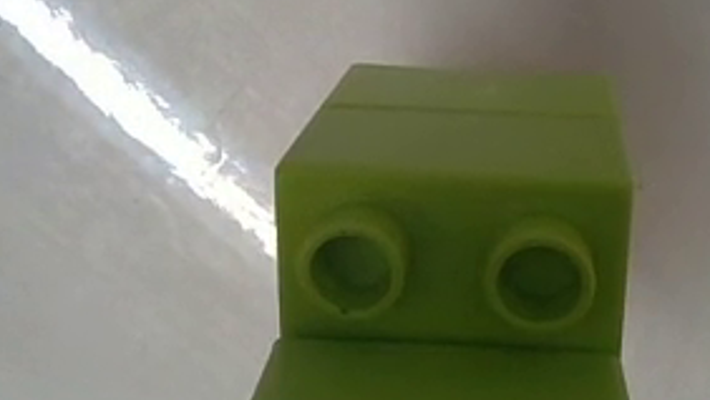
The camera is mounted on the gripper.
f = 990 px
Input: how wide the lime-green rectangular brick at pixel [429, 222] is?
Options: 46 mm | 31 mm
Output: 31 mm
